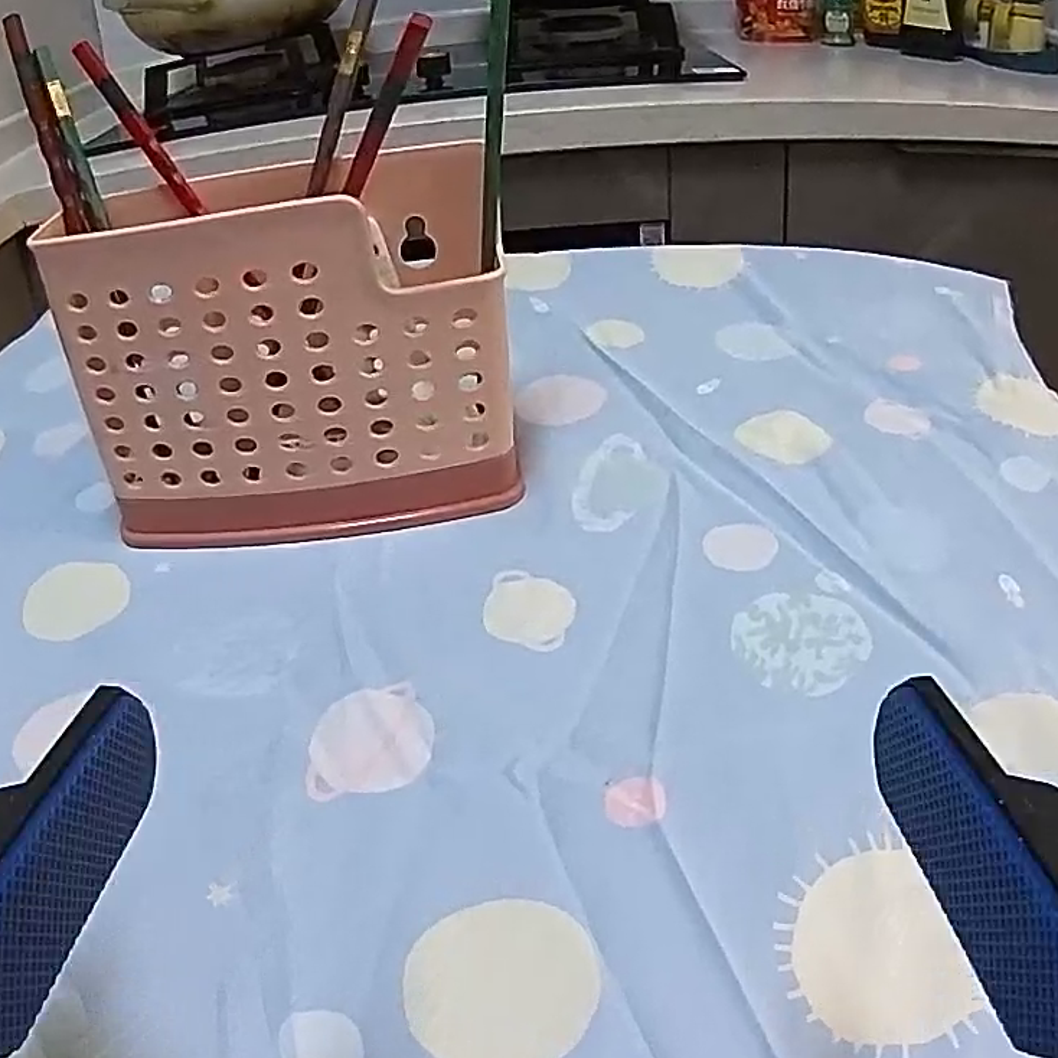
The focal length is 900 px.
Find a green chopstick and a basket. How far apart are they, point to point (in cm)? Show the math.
Green chopstick: pixel (490, 255), depth ≈ 35.4 cm
Basket: pixel (281, 366), depth ≈ 33.6 cm
Gap in the image plane ≈ 9.2 cm
Depth gap = 35.4 − 33.6 = 1.8 cm
Straight-line distance = √(gap in the image plane² + depth gap²) = √(9.2² + 1.8²) = 9.4 cm
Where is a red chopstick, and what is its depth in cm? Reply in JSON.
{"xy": [418, 28], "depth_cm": 26.0}
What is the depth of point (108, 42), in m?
1.265
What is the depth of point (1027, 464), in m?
0.374
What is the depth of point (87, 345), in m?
0.328
